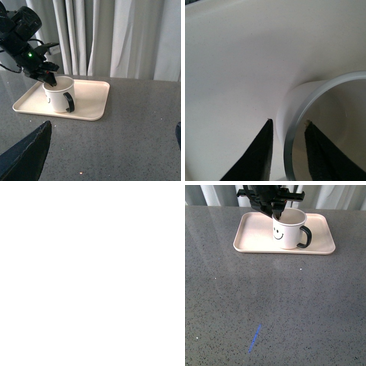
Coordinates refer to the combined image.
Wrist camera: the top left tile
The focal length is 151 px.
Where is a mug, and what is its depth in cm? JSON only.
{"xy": [58, 99], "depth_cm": 43.3}
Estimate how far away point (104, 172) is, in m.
0.316
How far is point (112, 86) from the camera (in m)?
0.619
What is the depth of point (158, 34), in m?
0.557
